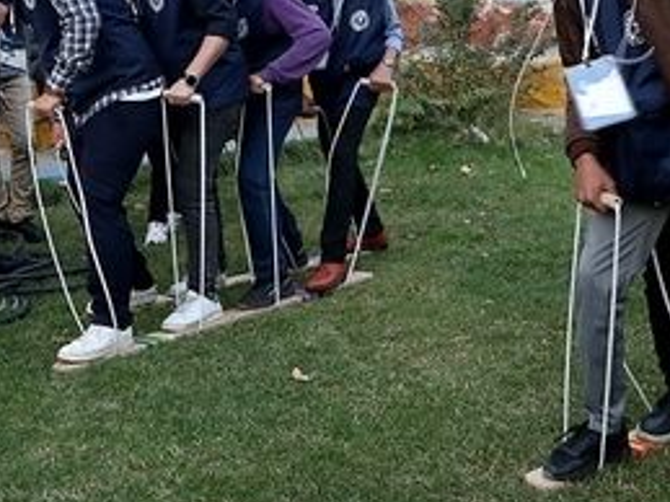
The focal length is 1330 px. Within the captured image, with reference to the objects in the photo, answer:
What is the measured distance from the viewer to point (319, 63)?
6053 mm

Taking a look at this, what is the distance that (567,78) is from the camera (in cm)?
356

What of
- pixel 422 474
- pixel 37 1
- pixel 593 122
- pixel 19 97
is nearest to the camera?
pixel 593 122

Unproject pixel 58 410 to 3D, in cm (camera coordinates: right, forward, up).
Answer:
(-99, 479, -57)

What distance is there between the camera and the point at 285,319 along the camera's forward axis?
5.81m

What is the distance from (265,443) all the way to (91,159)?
148 centimetres

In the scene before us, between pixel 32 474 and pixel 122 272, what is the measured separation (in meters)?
1.27

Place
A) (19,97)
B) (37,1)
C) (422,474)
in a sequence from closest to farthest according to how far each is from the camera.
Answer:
(422,474), (37,1), (19,97)

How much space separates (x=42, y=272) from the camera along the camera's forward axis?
21.9 ft

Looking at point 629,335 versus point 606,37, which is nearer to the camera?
point 606,37

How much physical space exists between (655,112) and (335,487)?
1480mm

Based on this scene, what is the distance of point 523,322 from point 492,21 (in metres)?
5.47

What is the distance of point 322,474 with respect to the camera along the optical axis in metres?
4.18

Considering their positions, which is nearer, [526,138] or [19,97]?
[19,97]

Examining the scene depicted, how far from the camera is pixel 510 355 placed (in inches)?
205

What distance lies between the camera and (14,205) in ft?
25.2

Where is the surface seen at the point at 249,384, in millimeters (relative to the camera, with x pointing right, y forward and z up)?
(-319, 4992, -496)

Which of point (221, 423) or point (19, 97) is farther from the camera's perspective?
point (19, 97)

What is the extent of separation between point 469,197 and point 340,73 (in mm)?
2005

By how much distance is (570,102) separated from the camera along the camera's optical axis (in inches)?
142

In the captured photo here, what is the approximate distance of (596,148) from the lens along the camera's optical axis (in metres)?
3.70

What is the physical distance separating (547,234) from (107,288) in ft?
9.04

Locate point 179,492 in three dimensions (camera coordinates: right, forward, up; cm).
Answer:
(-47, 406, -73)
